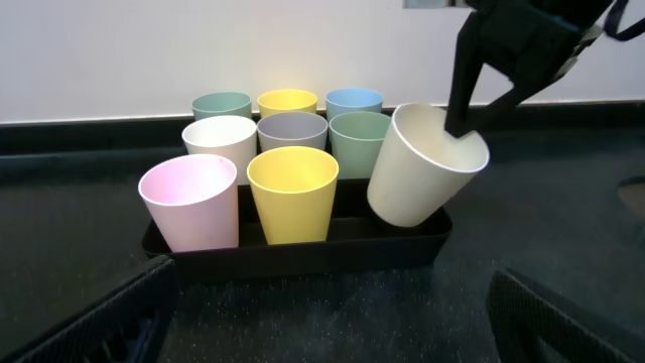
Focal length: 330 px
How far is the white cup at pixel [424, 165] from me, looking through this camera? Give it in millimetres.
I'd estimate 223 mm.
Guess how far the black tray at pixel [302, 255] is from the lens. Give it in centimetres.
The camera is 27.0 cm from the black tray at pixel [302, 255].
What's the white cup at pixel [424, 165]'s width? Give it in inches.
Around 3.4 in across.
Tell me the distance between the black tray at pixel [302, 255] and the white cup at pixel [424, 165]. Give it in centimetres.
~12.1 cm
